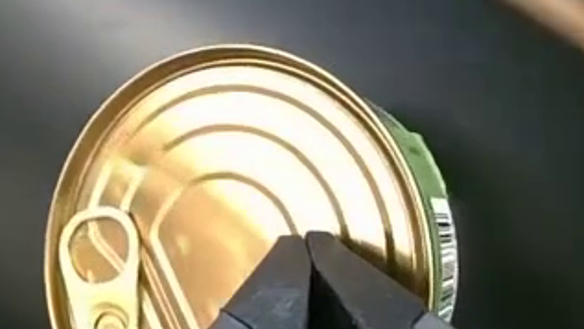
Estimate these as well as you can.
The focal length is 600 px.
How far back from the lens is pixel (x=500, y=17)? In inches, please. Looks like 4.5 in.
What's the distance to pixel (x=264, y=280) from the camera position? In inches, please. Roughly 3.3 in from the viewpoint.
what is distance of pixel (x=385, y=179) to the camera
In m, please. Roughly 0.102 m from the viewpoint.
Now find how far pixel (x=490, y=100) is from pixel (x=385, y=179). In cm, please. approx 3.0 cm
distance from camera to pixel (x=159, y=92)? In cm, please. It's roughly 11.5 cm from the lens.
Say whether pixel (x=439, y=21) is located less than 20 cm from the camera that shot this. Yes.
